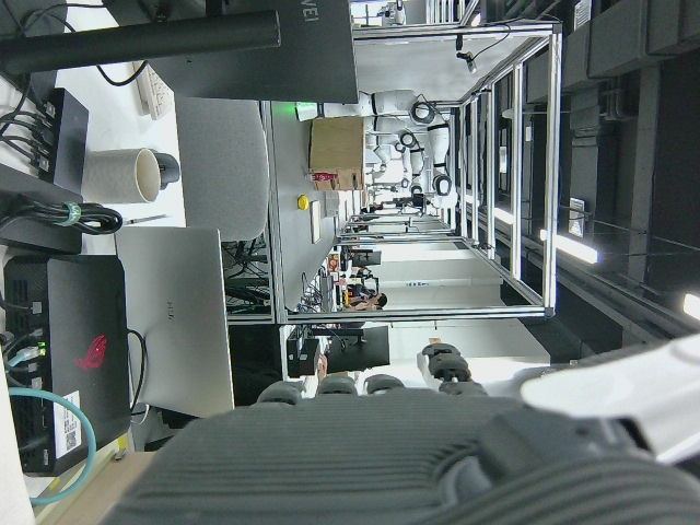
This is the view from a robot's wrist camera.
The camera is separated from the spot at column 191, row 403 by 89.8 cm.
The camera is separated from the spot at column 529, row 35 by 198.2 cm.
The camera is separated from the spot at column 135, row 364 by 89.2 cm.
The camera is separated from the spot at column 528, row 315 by 199.5 cm.
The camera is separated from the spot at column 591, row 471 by 6.9 cm.
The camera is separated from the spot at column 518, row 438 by 8.3 cm.
